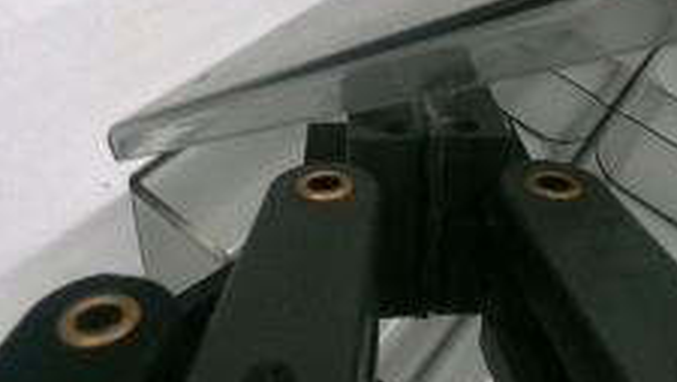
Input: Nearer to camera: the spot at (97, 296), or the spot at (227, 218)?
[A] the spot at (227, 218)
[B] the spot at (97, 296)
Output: [B]
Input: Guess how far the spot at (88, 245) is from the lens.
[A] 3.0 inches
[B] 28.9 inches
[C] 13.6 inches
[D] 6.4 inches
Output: [D]
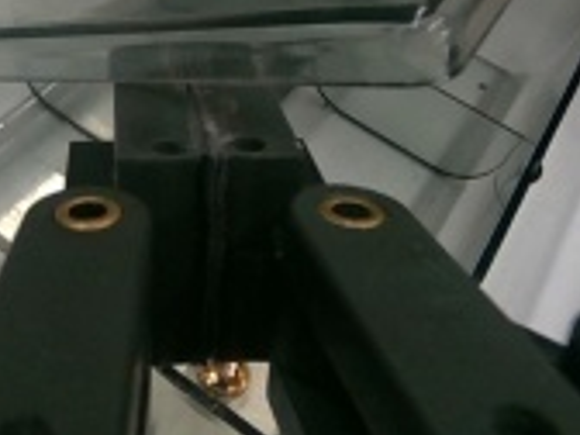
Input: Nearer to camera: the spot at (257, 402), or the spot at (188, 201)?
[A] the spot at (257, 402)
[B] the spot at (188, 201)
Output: [B]
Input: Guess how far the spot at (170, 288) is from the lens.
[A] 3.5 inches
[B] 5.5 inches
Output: [A]
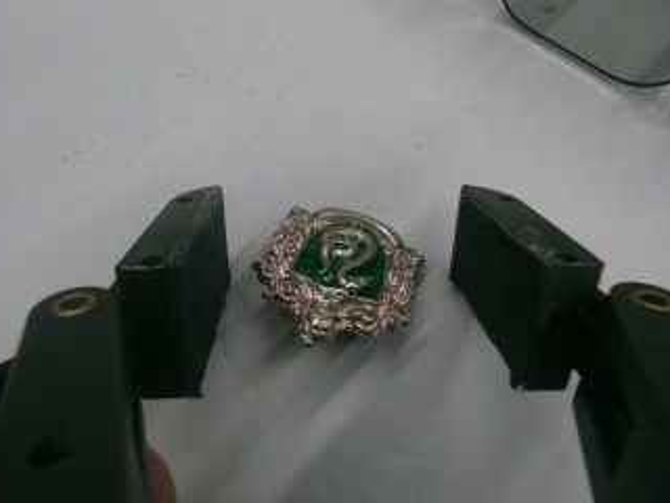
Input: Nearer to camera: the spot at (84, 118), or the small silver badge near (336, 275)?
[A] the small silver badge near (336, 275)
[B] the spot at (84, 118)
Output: [A]
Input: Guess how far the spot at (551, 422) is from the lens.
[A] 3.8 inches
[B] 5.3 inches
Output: [A]
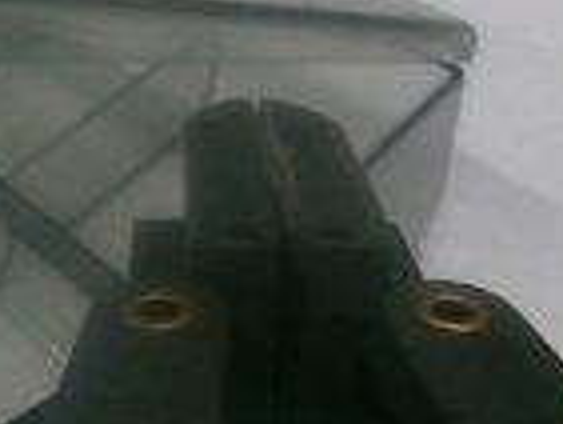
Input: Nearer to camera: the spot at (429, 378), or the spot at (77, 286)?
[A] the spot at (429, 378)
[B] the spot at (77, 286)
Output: [A]
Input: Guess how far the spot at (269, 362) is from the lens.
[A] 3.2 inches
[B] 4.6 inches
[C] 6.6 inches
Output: [A]
